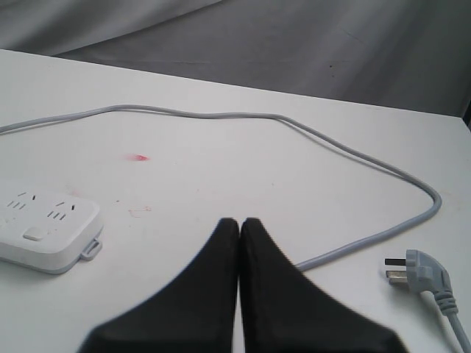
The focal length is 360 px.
Q: The power strip at pixel (49, 229) on the left side of the tool?
A: Yep
Q: Along the line the hand is pointing, how far ahead of the fingertips does the power strip at pixel (49, 229) lie?
A: About 178mm, forward only.
